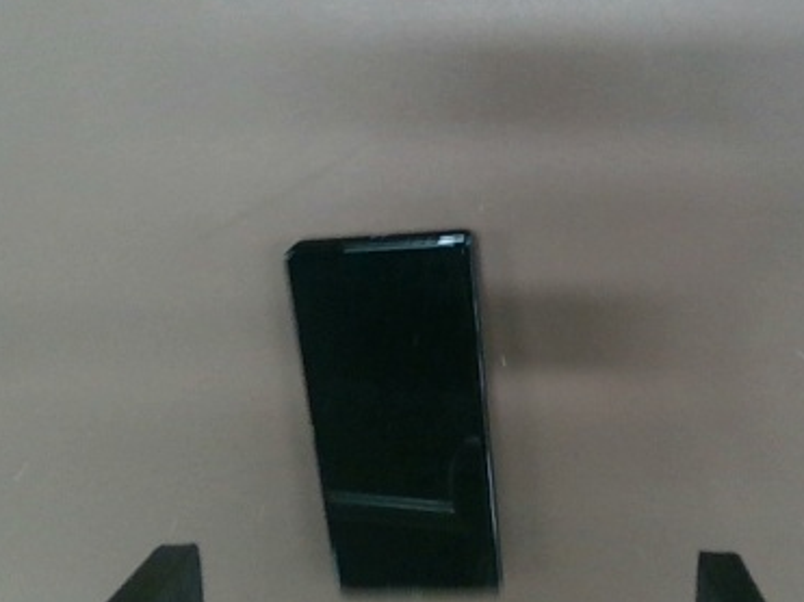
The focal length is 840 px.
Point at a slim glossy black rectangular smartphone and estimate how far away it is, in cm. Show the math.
Pixel: (384, 304)
Endpoints: (312, 421), (483, 407)
Apparent span = sqrt((483 - 312)^2 + (421 - 407)^2) = 172 px
Actual span: about 6.8 cm
Depth = focal length * actual span / apparent span = 840 * 6.8 / 172 = 33.2 cm
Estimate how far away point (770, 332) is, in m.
0.322
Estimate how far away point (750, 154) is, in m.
0.301
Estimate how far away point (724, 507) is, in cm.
34.6
